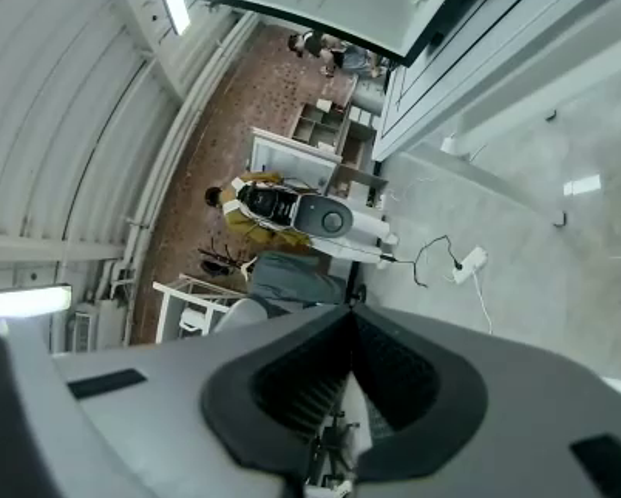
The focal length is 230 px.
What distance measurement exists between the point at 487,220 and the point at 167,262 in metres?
3.26

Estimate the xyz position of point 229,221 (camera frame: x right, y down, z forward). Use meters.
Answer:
(-0.641, -0.197, 1.838)

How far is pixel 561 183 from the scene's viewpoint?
57.2 cm

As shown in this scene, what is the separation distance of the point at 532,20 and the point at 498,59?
0.204ft

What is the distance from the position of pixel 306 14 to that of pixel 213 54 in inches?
124.93

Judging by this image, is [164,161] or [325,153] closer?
[325,153]

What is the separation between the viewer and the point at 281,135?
112.97 inches

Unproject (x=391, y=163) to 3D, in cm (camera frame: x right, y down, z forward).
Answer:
(93.7, -98.8, 247.4)

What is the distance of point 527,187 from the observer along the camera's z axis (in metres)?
0.74

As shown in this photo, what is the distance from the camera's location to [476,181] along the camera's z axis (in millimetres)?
512

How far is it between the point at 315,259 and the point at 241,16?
378.5 cm

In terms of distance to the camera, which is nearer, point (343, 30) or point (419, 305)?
point (343, 30)

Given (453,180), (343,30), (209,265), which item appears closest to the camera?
(343,30)

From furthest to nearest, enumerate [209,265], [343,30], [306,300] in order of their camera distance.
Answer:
[209,265] → [306,300] → [343,30]

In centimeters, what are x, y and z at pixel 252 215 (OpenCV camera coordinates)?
(-44.3, -24.2, 177.6)

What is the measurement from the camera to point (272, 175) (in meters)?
1.81

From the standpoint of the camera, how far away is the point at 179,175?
9.190 feet

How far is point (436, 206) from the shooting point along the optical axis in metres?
1.47

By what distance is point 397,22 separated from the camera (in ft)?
0.95

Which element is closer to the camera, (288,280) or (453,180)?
(453,180)

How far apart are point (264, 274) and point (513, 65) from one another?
232.4cm

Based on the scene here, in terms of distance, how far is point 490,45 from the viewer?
154 millimetres

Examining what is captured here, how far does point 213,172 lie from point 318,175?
1552 mm
